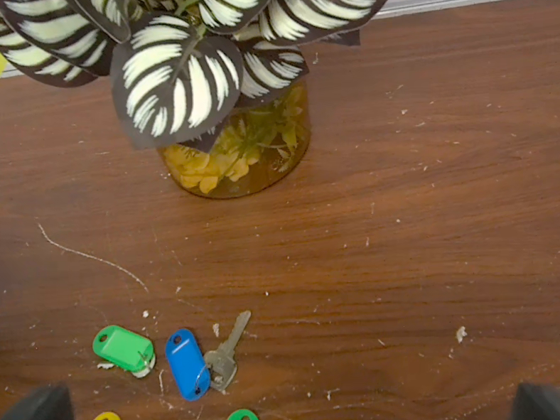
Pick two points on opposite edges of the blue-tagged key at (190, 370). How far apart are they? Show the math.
Physical span ≈ 4.7 cm
Edges: (174, 333), (201, 396)
Span in pixels = √((201 - 174)² + (396 - 333)²) = 69 px
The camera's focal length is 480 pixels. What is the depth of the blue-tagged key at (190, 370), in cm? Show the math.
Depth = focal length · physical span / span in pixels = 480 · 4.7 / 69 = 32.7 cm
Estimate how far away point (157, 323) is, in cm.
35.9
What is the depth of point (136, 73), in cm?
20.3
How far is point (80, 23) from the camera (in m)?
0.205
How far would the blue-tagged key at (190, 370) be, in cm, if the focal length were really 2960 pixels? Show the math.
Depth = focal length · physical span / span in pixels = 2960 · 4.7 / 69 = 201.6 cm
